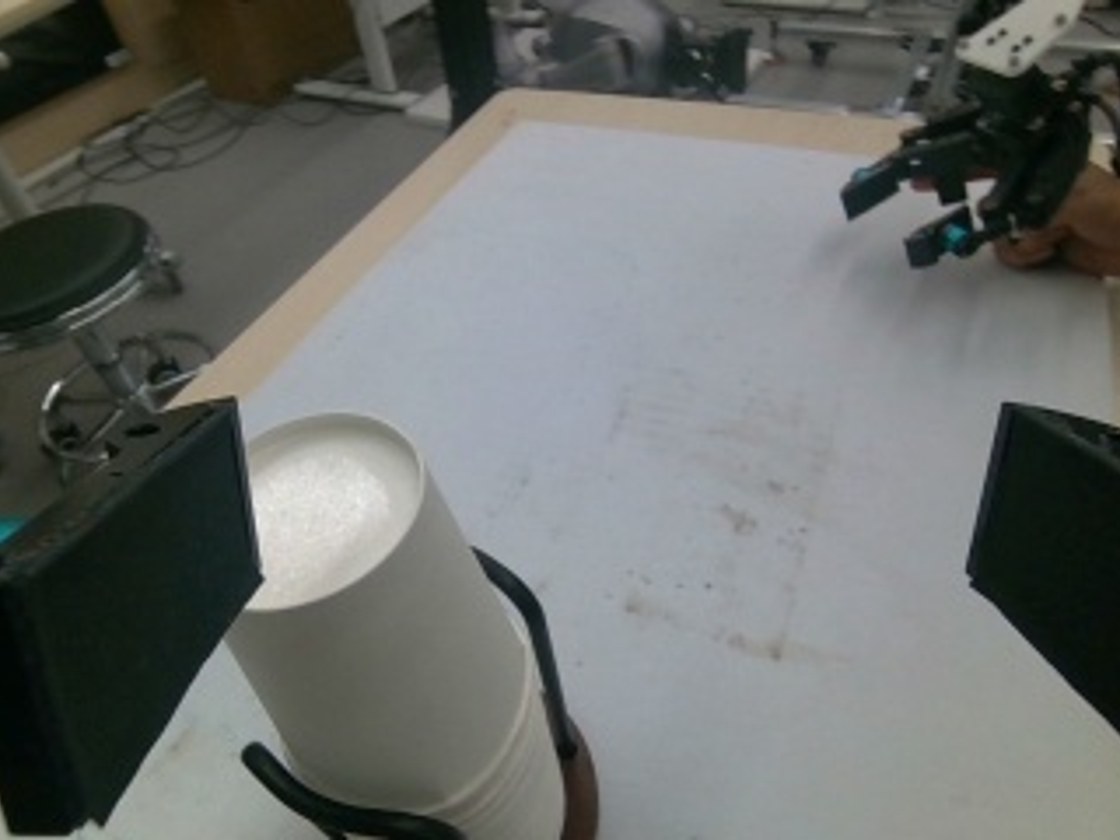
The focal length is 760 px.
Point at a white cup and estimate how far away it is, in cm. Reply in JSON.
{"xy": [379, 649], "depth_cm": 15.7}
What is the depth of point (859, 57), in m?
2.391
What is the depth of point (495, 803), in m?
0.206
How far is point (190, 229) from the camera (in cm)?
196.4
